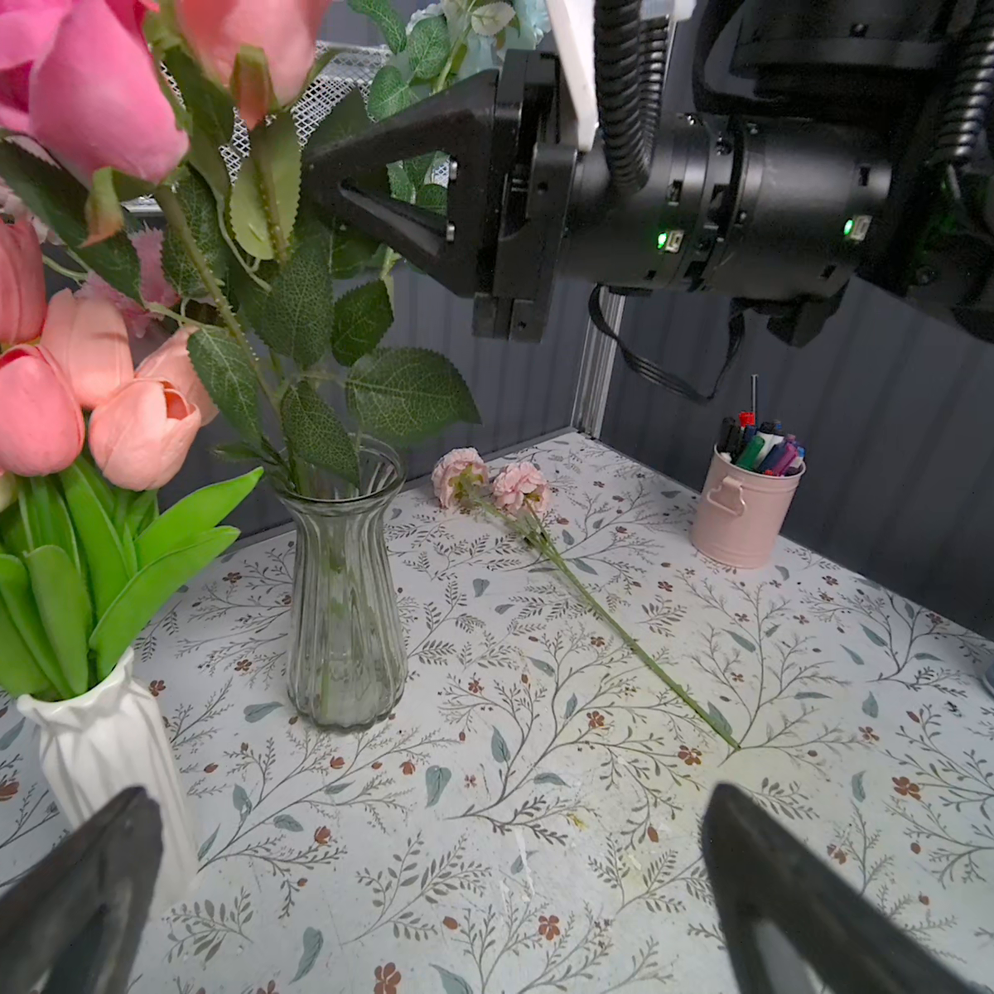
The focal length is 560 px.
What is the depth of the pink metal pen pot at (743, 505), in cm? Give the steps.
Physical span ~ 10.9 cm
Edge pixels: (727, 564), (756, 473)
Span in the image = sqrt((756 - 727)**2 + (564 - 473)**2) = 96 px
Distance from the camera = focal length * physical span / span in the image = 560 * 10.9 / 96 = 63.6 cm
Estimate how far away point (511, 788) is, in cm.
42.4
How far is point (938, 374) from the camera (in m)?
0.603
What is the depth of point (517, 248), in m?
0.183
